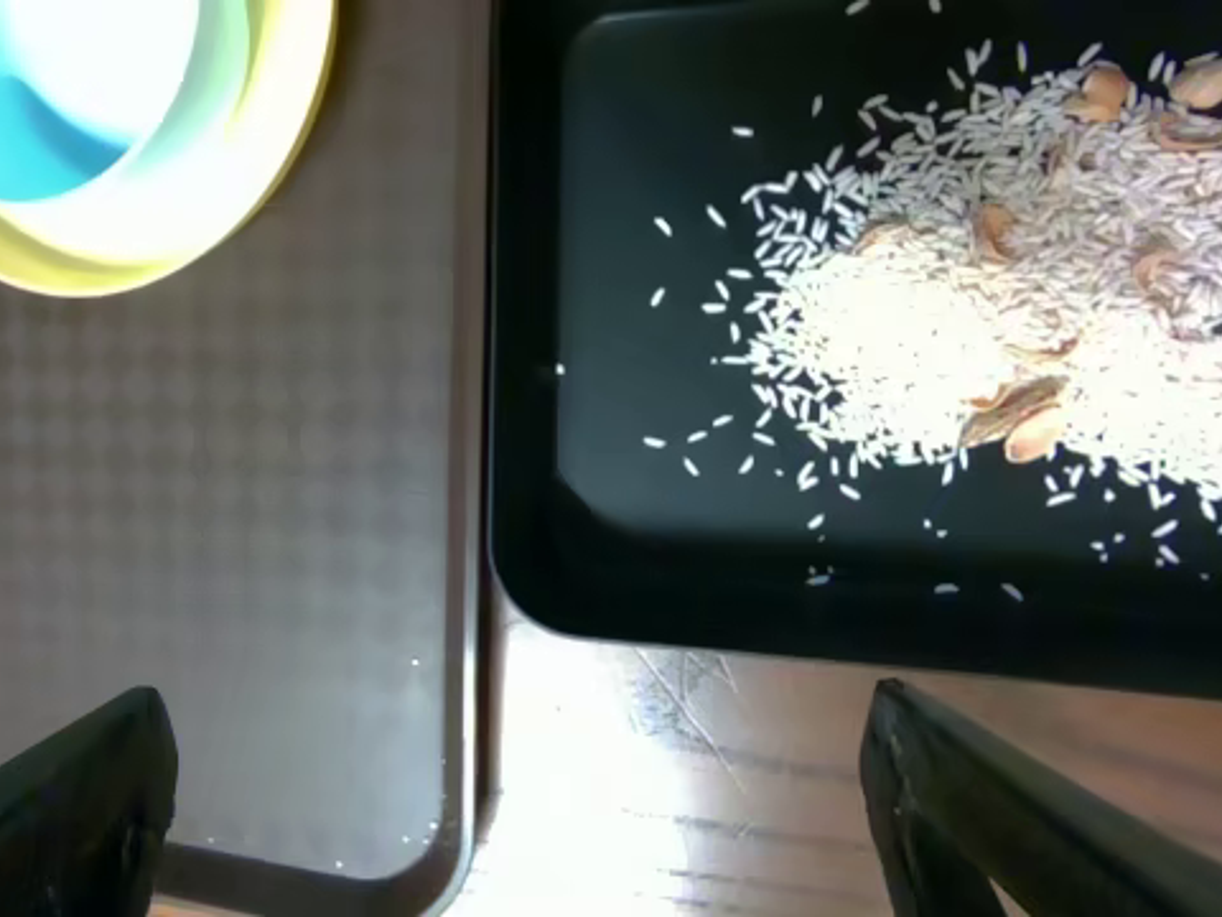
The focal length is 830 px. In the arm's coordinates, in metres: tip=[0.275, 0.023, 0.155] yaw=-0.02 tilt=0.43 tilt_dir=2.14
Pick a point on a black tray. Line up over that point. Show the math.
Black tray: at (653, 556)
Where the gripper would land: (637, 530)
Gap right in the picture ≈ 0.005 m
Gap up in the picture ≈ -0.008 m
Picture right, in the arm's axes = (cos(yaw), sin(yaw)) = (cos(-0.02), sin(-0.02)) = (1.000, -0.020)
Picture up, in the arm's axes = (-sin(yaw), cos(yaw)) = (0.020, 1.000)
Move = gap right × picture right + gap up × picture up = 0.005 × (1.000, -0.020) + (-0.008) × (0.020, 1.000) = (0.005, -0.008) m
Target = tip + move = (0.275, 0.023) + (0.005, -0.008) = (0.280, 0.015) m
Distance to move = √(0.005² + (-0.008)²) = 0.009 m
Lined up to begin with (within 0.02 m)? 0.009 < 0.02, so yes
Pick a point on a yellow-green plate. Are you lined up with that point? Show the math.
Yellow-green plate: at (31, 250)
Where the gripper would land: (637, 530)
Gap right in the picture ≈ -0.215 m
Gap up in the picture ≈ 0.091 m
Picture right, in the arm's axes = (cos(yaw), sin(yaw)) = (cos(-0.02), sin(-0.02)) = (1.000, -0.020)
Picture up, in the arm's axes = (-sin(yaw), cos(yaw)) = (0.020, 1.000)
Move = gap right × picture right + gap up × picture up = -0.215 × (1.000, -0.020) + 0.091 × (0.020, 1.000) = (-0.213, 0.095) m
Target = tip + move = (0.275, 0.023) + (-0.213, 0.095) = (0.062, 0.118) m
Distance to move = √((-0.213)² + 0.095²) = 0.233 m
Lined up (within 0.02 m)? 0.233 ≥ 0.02, so no
